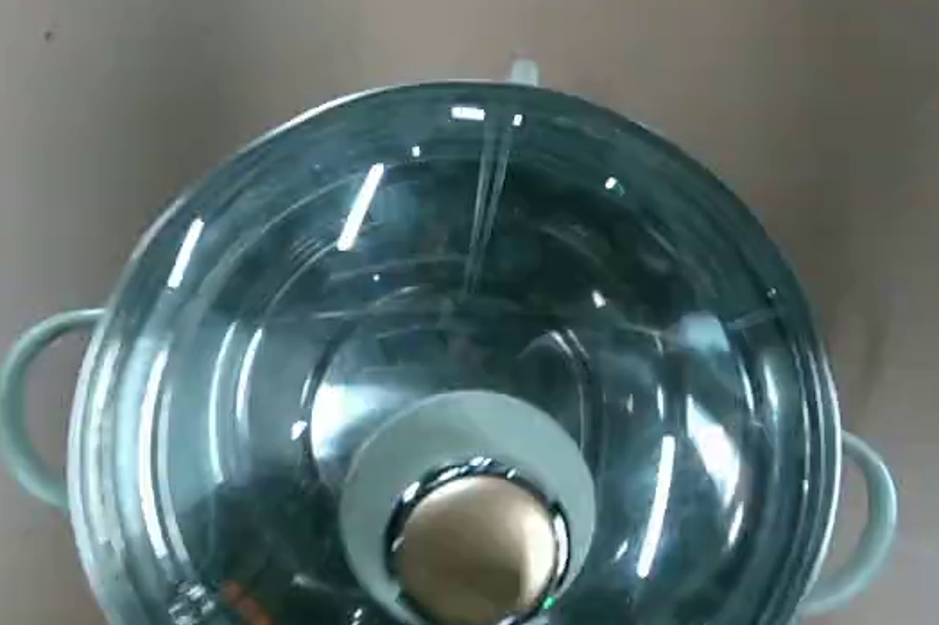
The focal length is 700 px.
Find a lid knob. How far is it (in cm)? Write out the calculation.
Pixel: (481, 543)
Opposite edges: (433, 619), (523, 485)
Apparent size = sqrt((523 - 433)**2 + (619 - 485)**2) = 161 px
Real size ~ 3.8 cm
Distance = focal length * real size / apparent size = 700 * 3.8 / 161 = 16.5 cm
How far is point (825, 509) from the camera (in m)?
0.23
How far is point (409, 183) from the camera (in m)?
0.21
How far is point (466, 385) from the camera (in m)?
0.23
